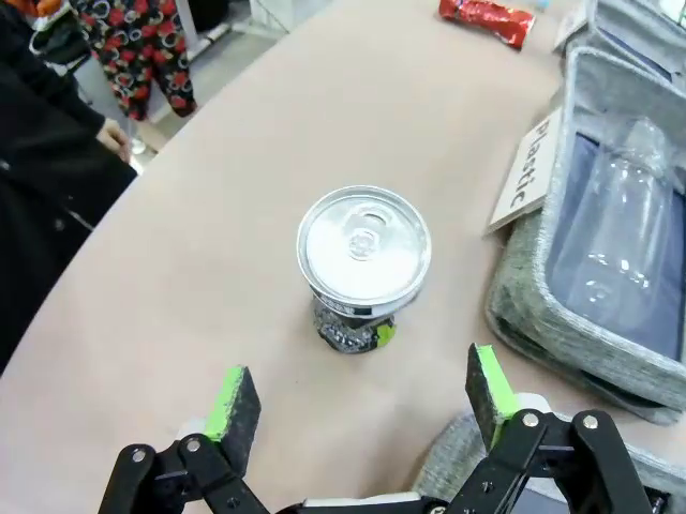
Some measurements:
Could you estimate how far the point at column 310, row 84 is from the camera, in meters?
0.369 m

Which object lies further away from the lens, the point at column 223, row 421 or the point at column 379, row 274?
the point at column 379, row 274

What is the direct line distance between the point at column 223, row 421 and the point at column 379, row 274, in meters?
0.080 m

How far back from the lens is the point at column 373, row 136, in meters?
0.340 m

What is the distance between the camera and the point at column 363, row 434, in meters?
0.240 m

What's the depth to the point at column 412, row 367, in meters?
0.258 m

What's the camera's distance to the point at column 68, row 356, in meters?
0.253 m

